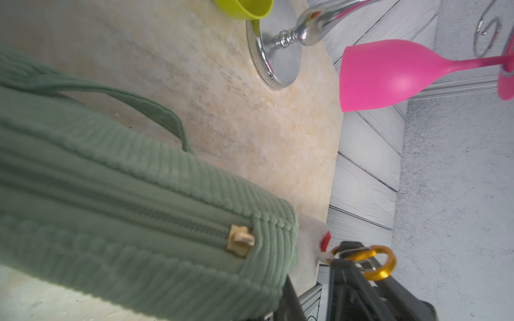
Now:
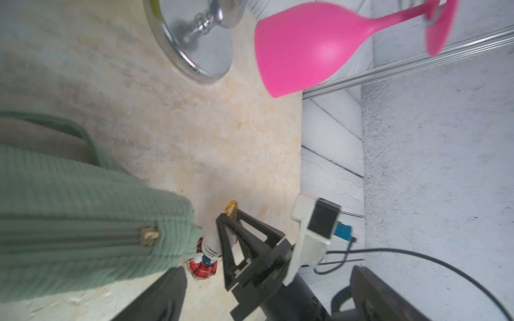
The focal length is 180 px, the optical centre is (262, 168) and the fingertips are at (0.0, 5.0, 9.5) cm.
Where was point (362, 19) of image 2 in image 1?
[442, 60]
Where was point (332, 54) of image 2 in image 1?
[406, 85]
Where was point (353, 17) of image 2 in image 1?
[433, 57]
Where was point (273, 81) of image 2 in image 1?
[349, 101]
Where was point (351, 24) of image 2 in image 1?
[429, 62]
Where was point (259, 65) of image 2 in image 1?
[341, 86]
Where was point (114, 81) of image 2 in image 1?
[221, 86]
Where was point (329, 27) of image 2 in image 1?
[409, 64]
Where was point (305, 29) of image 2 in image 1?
[388, 63]
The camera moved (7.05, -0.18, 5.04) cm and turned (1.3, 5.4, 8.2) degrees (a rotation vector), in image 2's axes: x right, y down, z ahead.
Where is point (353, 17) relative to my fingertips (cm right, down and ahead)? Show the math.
In image 1: (433, 57)
Lens distortion: small
Corrected for the turn = (433, 57) rotated by (-1.3, -5.4, -8.2) degrees = (386, 51)
Shift in y = 51 − 17 = 34 px
Pixels from centre = 51 − 168 = -117 px
Depth = (focal length × move down − pixels from centre × move ahead) ÷ shift = (180 × (-0.18) − (-117) × 5.04) ÷ 34 = (-32.4 − (-589.68)) ÷ 34 = 557.28 ÷ 34 = 16.4 cm
Right of the camera ≈ 8.3 cm
Down from the camera ≈ -13.0 cm
From the fingertips = (right, down, depth) − fingertips = (8.3, -13.0, 16.4) − (0.0, 5.0, 9.5) = (8.3, -18.0, 6.9) cm
If I closed now, would that point be between the fingertips? no
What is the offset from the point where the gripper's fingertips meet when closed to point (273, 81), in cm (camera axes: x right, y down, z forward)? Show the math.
In image 1: (349, 101)
Lens distortion: small
Corrected for the turn = (349, 101) rotated by (-1.3, -5.4, -8.2) degrees = (319, 98)
Shift in x = 319 − 273 = 46 px
Pixels from centre = 319 − 262 = 57 px
Depth = (focal length × move right − pixels from centre × move ahead) ÷ shift = (180 × 7.05 − 57 × 5.04) ÷ 46 = (1269 − 287.28) ÷ 46 = 981.72 ÷ 46 = 21.3 cm
Right of the camera ≈ 1.4 cm
Down from the camera ≈ -9.8 cm
From the fingertips = (right, down, depth) − fingertips = (1.4, -9.8, 21.3) − (0.0, 5.0, 9.5) = (1.4, -14.8, 11.8) cm
If I closed now, would that point be between the fingertips? no
